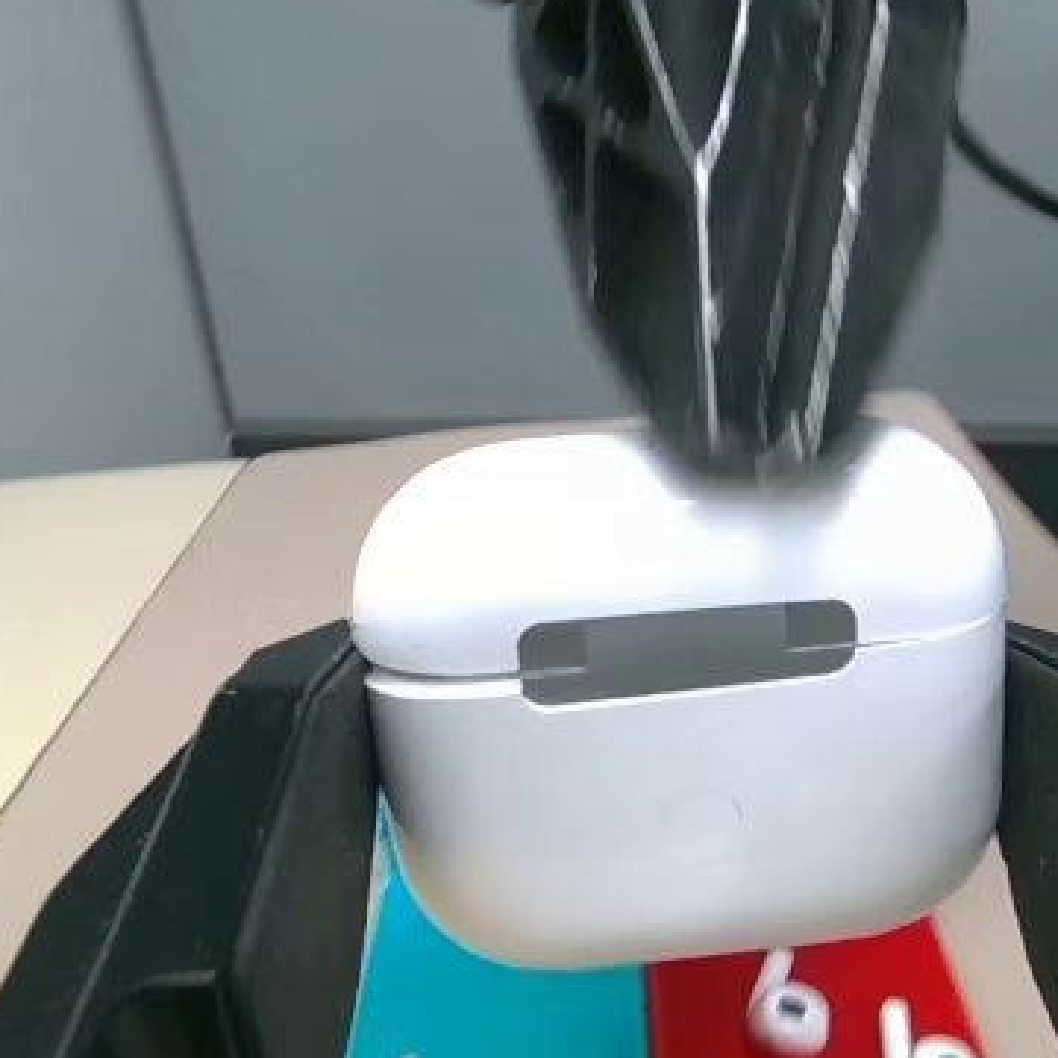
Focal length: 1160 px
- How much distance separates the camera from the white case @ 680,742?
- 8.5 centimeters
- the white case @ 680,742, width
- 4.8 centimeters
